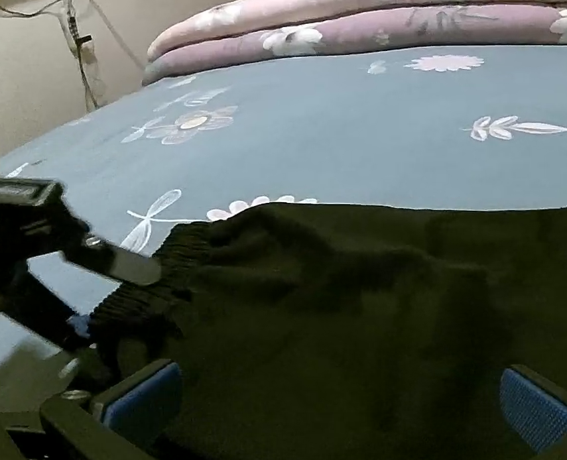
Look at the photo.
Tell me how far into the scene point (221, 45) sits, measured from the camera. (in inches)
56.9 in
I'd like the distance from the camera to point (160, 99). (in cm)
118.8 cm
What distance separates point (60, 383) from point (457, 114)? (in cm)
52.1 cm
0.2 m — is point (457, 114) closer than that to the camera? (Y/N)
N
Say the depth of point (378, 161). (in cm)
49.5 cm
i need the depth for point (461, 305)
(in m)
0.236 m
